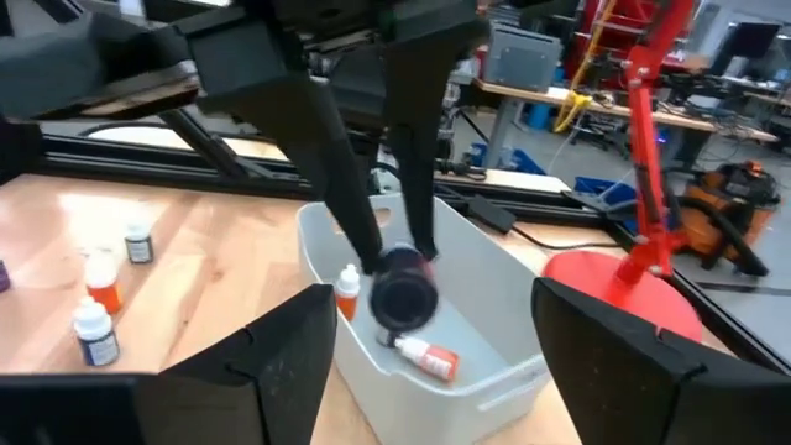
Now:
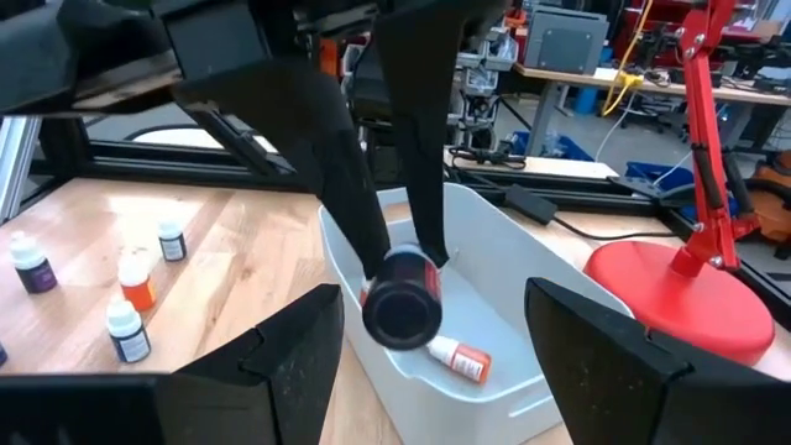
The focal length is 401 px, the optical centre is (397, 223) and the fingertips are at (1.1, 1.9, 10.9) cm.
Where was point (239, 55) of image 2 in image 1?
[258, 70]
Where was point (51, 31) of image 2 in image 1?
[82, 45]
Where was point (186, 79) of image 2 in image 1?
[208, 91]
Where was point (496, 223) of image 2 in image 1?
[463, 230]
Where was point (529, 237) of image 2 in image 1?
[494, 245]
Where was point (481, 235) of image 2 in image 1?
[449, 242]
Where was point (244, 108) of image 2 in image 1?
[262, 117]
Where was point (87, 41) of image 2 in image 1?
[111, 54]
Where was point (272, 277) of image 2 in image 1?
[244, 281]
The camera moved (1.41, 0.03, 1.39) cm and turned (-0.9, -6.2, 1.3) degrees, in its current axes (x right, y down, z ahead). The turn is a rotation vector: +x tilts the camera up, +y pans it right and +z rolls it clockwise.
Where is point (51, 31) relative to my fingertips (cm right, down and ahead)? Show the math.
Match in image 1: (82, 45)
Lens distortion: small
Without the rotation = (82, 45) rotated by (0.9, 6.2, -1.3) degrees = (142, 57)
Shift in x = 142 − 51 = 91 px
Pixels from centre = 142 − 397 = -255 px
Depth = (focal length × move right − pixels from centre × move ahead) ÷ shift = (401 × 1.41 − (-255) × 1.39) ÷ 91 = (565.41 − (-354.45)) ÷ 91 = 919.86 ÷ 91 = 10.1 cm
Right of the camera = (x − centre x) × depth ÷ focal length = (51 − 397) × 10.1 ÷ 401 = -8.7 cm
Down from the camera = (y − centre y) × depth ÷ focal length = (31 − 223) × 10.1 ÷ 401 = -4.8 cm
From the fingertips = (right, down, depth) − fingertips = (-8.7, -4.8, 10.1) − (1.1, 1.9, 10.9) = (-9.8, -6.7, -0.8) cm
Would the fingertips close on that exact spot? no
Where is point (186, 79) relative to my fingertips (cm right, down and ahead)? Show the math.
Match in image 1: (208, 91)
Lens distortion: small
Without the rotation = (208, 91) rotated by (0.9, 6.2, -1.3) degrees = (255, 94)
Shift in x = 255 − 186 = 69 px
Pixels from centre = 255 − 397 = -142 px
Depth = (focal length × move right − pixels from centre × move ahead) ÷ shift = (401 × 1.41 − (-142) × 1.39) ÷ 69 = (565.41 − (-197.38)) ÷ 69 = 762.79 ÷ 69 = 11.1 cm
Right of the camera = (x − centre x) × depth ÷ focal length = (186 − 397) × 11.1 ÷ 401 = -5.8 cm
Down from the camera = (y − centre y) × depth ÷ focal length = (79 − 223) × 11.1 ÷ 401 = -4.0 cm
From the fingertips = (right, down, depth) − fingertips = (-5.8, -4.0, 11.1) − (1.1, 1.9, 10.9) = (-6.9, -5.9, 0.2) cm
Would the fingertips close on that exact spot? no
